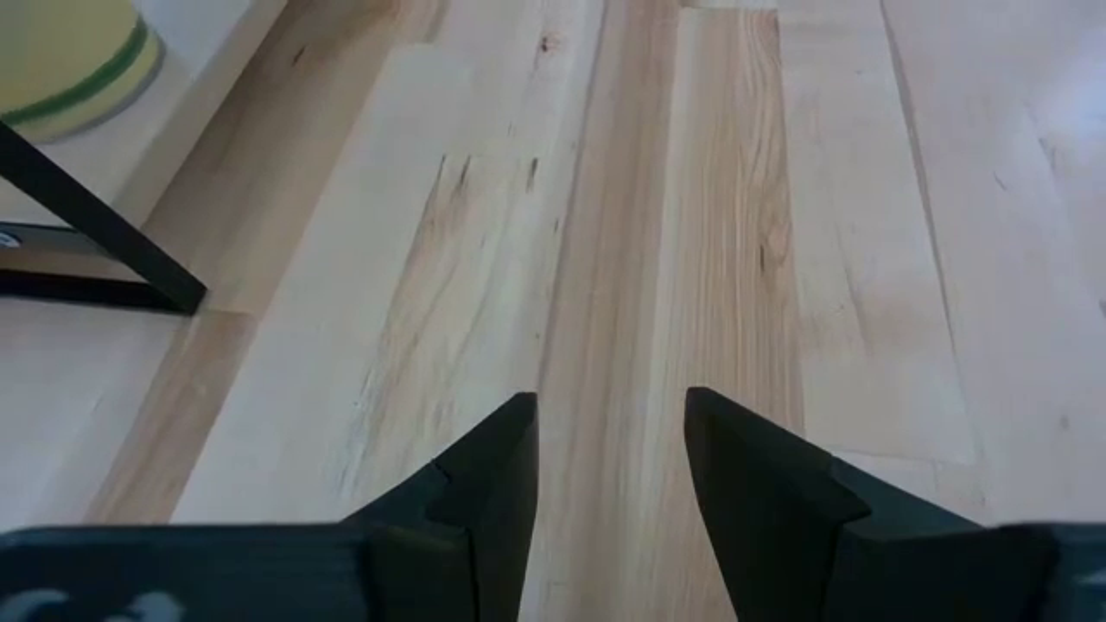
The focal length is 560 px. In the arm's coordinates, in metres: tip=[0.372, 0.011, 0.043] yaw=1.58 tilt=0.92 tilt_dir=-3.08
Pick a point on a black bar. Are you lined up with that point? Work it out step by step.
Black bar: at (104, 234)
Going straight down, the gripper lands at: (610, 488)
Offset right in the picture ≈ -0.141 m
Offset up in the picture ≈ 0.063 m
Picture right, in the arm's axes = (cos(yaw), sin(yaw)) = (cos(1.58), sin(1.58)) = (-0.009, 1.000)
Picture up, in the arm's axes = (-sin(yaw), cos(yaw)) = (-1.000, -0.009)
Move = offset right · picture right + offset up · picture up = -0.141 · (-0.009, 1.000) + 0.063 · (-1.000, -0.009) = (-0.062, -0.142) m
New position = tip + move = (0.372, 0.011) + (-0.062, -0.142) = (0.310, -0.131) m
Length of the move = √((-0.062)² + (-0.142)²) = 0.155 m
Lined up (within 0.02 m)? 0.155 ≥ 0.02, so no
